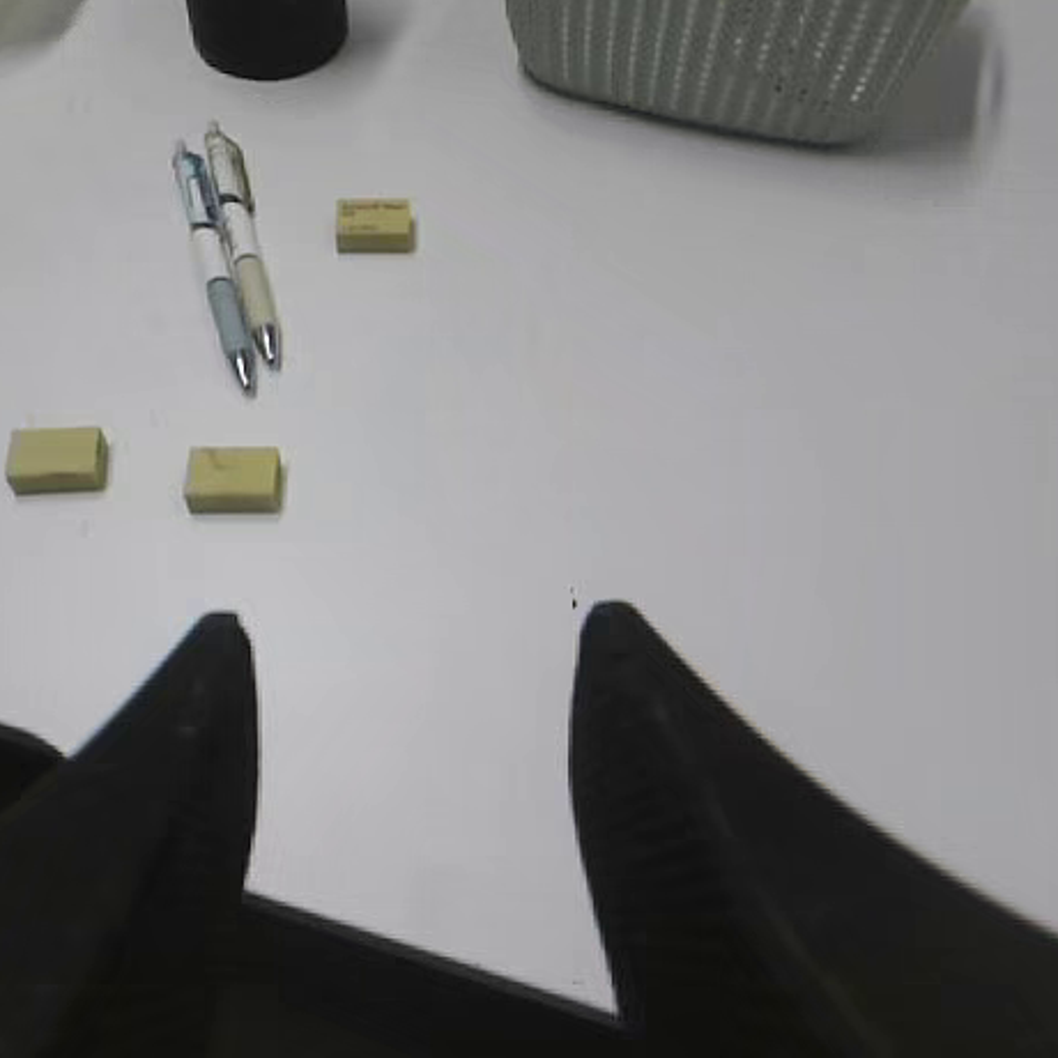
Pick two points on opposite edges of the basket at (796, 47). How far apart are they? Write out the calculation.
Real size ~ 17.0 cm
Edges: (518, 49), (928, 49)
Size in pixels = 928 - 518 = 410 px
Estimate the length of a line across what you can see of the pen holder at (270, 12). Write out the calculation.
Real size ~ 7.1 cm
Edges: (189, 17), (346, 17)
Size in pixels = 346 - 189 = 157 px
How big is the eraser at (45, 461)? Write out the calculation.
Real size ~ 3.3 cm
Edges: (8, 461), (106, 461)
Size in pixels = 106 - 8 = 98 px
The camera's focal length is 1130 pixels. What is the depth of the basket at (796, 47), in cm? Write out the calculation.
Depth = focal length * real size / size in pixels = 1130 * 17.0 / 410 = 46.9 cm
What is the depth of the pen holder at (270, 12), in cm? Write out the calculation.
Depth = focal length * real size / size in pixels = 1130 * 7.1 / 157 = 51.1 cm
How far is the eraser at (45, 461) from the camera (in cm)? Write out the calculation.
Depth = focal length * real size / size in pixels = 1130 * 3.3 / 98 = 38.1 cm
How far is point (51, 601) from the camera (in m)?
0.373
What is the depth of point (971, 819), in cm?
33.0
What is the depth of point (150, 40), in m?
0.545
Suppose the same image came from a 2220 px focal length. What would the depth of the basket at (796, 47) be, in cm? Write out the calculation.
Depth = focal length * real size / size in pixels = 2220 * 17.0 / 410 = 92.0 cm
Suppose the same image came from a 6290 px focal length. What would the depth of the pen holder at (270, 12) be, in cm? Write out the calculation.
Depth = focal length * real size / size in pixels = 6290 * 7.1 / 157 = 284.5 cm
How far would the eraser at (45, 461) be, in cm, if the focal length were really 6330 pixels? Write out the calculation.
Depth = focal length * real size / size in pixels = 6330 * 3.3 / 98 = 213.2 cm
